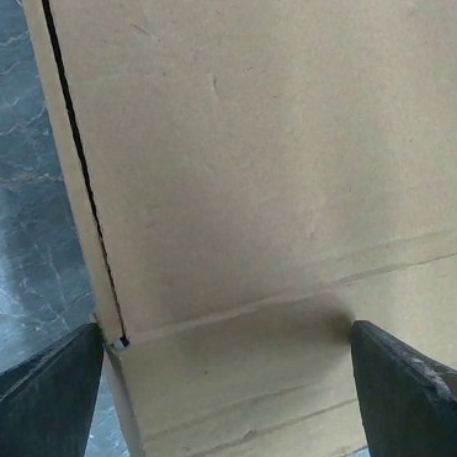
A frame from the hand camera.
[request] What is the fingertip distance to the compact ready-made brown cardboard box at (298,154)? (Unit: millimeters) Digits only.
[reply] 59
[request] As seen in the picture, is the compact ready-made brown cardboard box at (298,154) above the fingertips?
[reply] yes
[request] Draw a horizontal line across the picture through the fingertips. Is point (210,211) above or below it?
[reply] above
